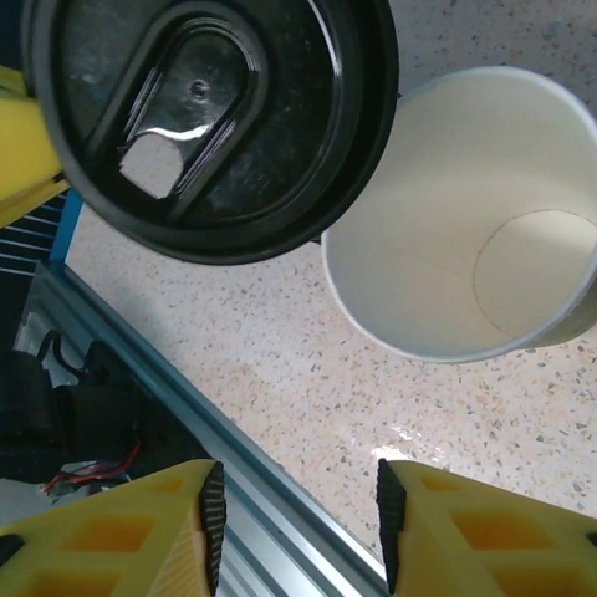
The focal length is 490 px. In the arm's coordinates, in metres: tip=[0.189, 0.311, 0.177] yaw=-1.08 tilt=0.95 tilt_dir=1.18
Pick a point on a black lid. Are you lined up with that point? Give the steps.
Black lid: at (268, 96)
Going straight down, the gripper lands at: (547, 440)
Gap right in the image ≈ -0.001 m
Gap up in the image ≈ 0.080 m
Image right, in the arm's axes = (cos(yaw), sin(yaw)) = (cos(-1.08), sin(-1.08)) = (0.471, -0.882)
Image up, in the arm's axes = (-sin(yaw), cos(yaw)) = (0.882, 0.471)
Move = gap right * image right + gap up * image up = -0.001 * (0.471, -0.882) + 0.080 * (0.882, 0.471) = (0.070, 0.039) m
Goal = tip + move = (0.189, 0.311) + (0.070, 0.039) = (0.259, 0.350) m
Distance to move = sqrt(0.070^2 + 0.039^2) = 0.080 m
Lined up (within 0.02 m)? 0.080 >= 0.02, so no
